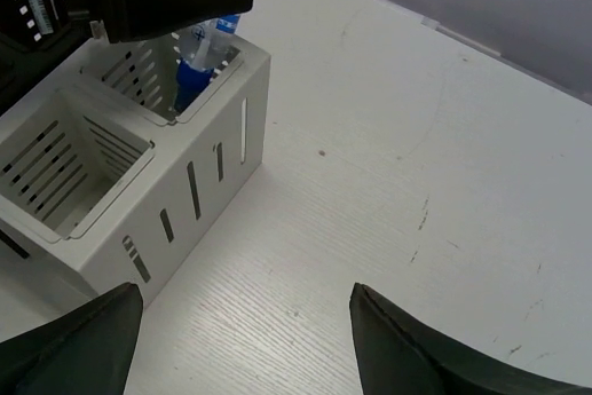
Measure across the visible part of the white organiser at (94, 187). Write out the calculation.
Physical size: about 15.7 cm
Opposite edges: (51, 75), (221, 210)
Size in the image = sqrt((221 - 51)^2 + (210 - 75)^2) = 217 px
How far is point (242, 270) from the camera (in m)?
0.37
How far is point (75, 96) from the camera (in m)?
0.28
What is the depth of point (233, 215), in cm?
39.3
